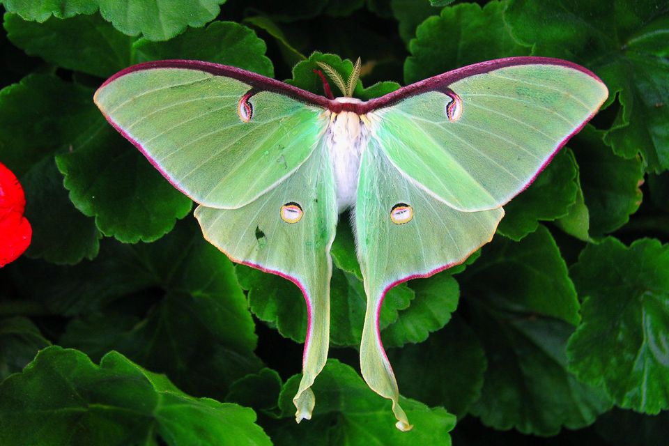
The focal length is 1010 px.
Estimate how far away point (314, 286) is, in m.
0.20
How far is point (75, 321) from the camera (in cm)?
24.9
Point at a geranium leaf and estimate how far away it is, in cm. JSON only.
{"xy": [169, 309], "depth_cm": 25.7}
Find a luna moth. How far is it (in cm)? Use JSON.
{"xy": [356, 165], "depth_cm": 19.8}
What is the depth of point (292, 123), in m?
0.19
